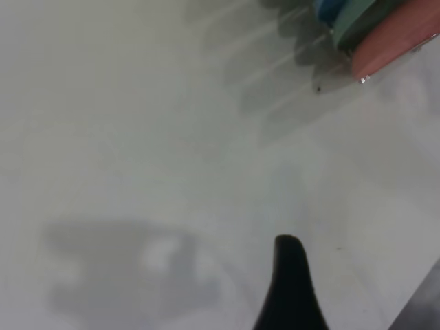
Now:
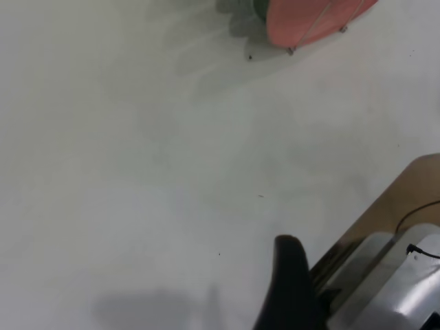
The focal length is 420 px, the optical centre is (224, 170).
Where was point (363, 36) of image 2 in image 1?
[433, 56]
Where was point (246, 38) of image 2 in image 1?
[313, 66]
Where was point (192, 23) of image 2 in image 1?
[254, 51]
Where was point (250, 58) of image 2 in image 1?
[319, 89]
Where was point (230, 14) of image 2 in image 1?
[294, 38]
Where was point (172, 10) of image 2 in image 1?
[231, 37]
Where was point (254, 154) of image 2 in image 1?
[329, 201]
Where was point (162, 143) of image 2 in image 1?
[233, 196]
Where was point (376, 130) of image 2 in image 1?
out of view
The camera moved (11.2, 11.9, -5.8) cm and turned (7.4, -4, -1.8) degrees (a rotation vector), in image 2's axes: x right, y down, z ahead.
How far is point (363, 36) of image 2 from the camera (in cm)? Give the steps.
Same point in image 1: (433, 56)
Lens distortion: small
Without the rotation = (433, 56) rotated by (-7.4, 4, 1.8) degrees = (468, 116)
Shift in x = 468 − 363 = 105 px
Pixels from centre = 468 − 224 = 244 px
Depth = (focal length × move right − pixels from centre × move ahead) / shift = (420 × 11.2 − 244 × (-5.8)) / 105 = (4704 − (-1415.2)) / 105 = 6119.2 / 105 = 58.3 cm
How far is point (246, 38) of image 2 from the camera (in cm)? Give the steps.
Same point in image 1: (313, 66)
Lens distortion: small
Without the rotation = (313, 66) rotated by (-7.4, 4, 1.8) degrees = (344, 124)
Shift in x = 344 − 246 = 98 px
Pixels from centre = 344 − 224 = 120 px
Depth = (focal length × move right − pixels from centre × move ahead) / shift = (420 × 11.2 − 120 × (-5.8)) / 98 = (4704 − (-696)) / 98 = 5400 / 98 = 55.1 cm
